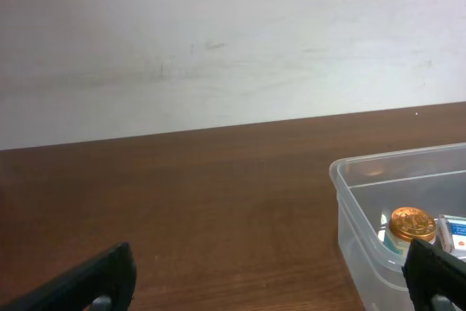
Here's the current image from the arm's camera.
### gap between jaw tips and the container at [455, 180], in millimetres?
The container at [455, 180] is 294 millimetres away.

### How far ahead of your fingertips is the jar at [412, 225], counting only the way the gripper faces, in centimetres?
Approximately 13.4 centimetres.

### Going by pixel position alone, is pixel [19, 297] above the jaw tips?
No.

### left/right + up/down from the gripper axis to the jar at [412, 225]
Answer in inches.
It's 5.2 inches to the right and 3.9 inches down in the gripper's frame.

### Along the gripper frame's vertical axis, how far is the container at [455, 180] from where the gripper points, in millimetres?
Go 88 millimetres down.

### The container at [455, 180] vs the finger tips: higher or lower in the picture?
In the picture, the container at [455, 180] appears higher than the finger tips.

